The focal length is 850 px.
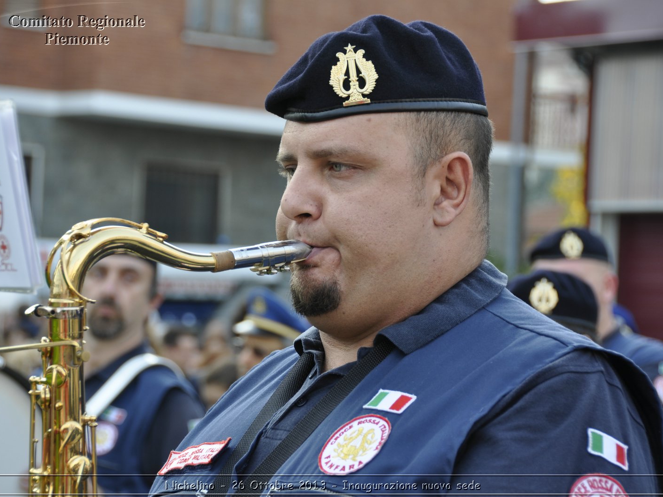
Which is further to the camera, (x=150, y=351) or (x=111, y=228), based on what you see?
(x=150, y=351)

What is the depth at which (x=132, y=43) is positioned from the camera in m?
12.8

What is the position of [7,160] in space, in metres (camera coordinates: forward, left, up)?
(2.44, 0.93, 0.25)

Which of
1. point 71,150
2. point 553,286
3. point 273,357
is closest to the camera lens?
point 273,357

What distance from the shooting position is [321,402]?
2053mm

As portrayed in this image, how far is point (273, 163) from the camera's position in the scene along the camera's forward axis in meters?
15.4

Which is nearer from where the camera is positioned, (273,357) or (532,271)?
(273,357)

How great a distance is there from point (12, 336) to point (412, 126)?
8904mm

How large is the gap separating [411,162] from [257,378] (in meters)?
0.90

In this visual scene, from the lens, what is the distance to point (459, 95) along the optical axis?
2097 millimetres

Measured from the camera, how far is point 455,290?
2105mm

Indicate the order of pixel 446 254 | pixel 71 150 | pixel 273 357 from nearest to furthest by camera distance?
pixel 446 254
pixel 273 357
pixel 71 150

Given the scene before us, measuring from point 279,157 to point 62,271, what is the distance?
638 millimetres

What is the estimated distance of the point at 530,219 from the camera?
2864cm

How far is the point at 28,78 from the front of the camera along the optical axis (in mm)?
12645

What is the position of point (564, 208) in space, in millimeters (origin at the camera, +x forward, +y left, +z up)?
(25834, -7022, 1213)

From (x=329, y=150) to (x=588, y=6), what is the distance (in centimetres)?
887

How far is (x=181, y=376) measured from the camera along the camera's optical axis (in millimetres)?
4883

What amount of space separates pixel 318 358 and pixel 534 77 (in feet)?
36.5

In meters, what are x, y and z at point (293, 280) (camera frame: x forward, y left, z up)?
(2.14, 0.10, -0.08)

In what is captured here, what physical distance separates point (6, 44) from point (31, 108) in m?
1.09

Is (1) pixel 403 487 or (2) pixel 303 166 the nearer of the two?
(1) pixel 403 487

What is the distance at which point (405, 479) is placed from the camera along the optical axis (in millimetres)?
1693
